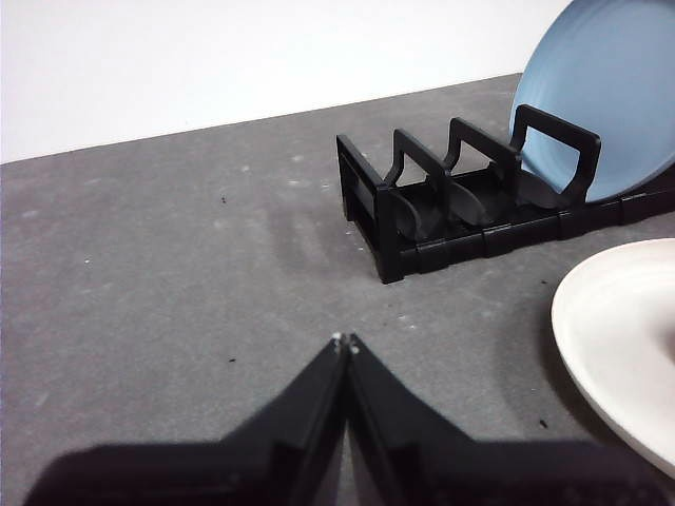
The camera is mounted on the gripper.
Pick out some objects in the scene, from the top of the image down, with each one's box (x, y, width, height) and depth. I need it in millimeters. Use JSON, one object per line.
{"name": "light blue plate", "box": [510, 0, 165, 202], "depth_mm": 410}
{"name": "black dish rack", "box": [336, 104, 339, 180], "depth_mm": 405}
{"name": "white plate", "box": [552, 238, 123, 240], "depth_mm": 296}

